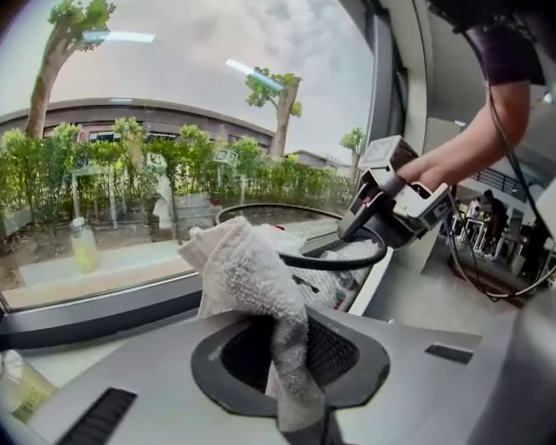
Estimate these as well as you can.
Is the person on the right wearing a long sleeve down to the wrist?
No, the forearm is bare.

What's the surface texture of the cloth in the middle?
It has a nubby, looped terry texture.

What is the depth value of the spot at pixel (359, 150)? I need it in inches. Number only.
30.6

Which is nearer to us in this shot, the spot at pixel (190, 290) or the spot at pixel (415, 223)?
spot at pixel (415, 223)

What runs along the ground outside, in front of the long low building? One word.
hedge

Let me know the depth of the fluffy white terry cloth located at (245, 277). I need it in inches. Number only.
3.1

